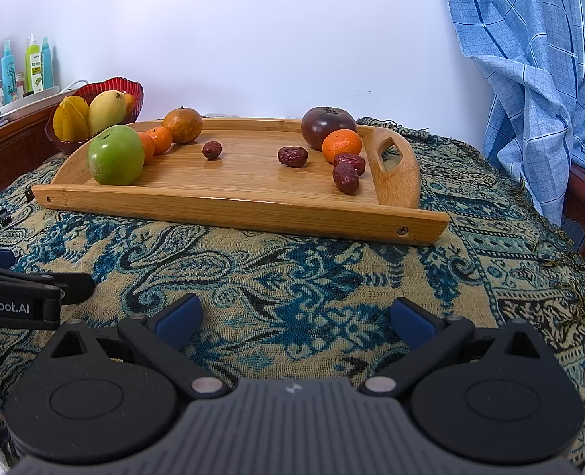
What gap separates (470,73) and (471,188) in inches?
17.09

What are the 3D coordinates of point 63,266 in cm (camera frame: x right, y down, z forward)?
(-16.9, 2.3, 17.1)

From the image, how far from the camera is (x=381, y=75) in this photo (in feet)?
1.822

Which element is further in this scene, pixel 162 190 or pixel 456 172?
pixel 456 172

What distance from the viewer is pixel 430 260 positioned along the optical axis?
7.22 inches

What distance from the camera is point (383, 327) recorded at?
144mm

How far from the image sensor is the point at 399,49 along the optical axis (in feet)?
1.694

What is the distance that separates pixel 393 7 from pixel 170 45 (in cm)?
51.6

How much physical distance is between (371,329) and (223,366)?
7.5cm

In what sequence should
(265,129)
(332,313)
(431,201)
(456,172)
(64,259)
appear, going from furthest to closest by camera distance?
(265,129) → (456,172) → (431,201) → (64,259) → (332,313)

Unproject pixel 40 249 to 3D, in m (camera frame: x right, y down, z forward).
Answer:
(-0.206, 0.012, 0.179)

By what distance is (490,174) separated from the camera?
1.093 feet

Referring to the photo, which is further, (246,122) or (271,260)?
(246,122)

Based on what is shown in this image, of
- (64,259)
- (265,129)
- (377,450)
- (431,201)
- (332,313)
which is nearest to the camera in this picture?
(377,450)

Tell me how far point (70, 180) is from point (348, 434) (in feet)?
1.078

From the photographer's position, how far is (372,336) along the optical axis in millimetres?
140

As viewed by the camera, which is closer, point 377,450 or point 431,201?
point 377,450

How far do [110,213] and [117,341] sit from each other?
0.592 feet

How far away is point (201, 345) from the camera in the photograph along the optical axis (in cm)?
13.4

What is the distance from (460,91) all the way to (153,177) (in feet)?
2.132

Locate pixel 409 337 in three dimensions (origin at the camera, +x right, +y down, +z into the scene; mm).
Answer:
(49, 43, 115)

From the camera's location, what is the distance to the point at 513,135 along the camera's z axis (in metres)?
0.502

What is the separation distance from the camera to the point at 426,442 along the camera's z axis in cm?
3.9
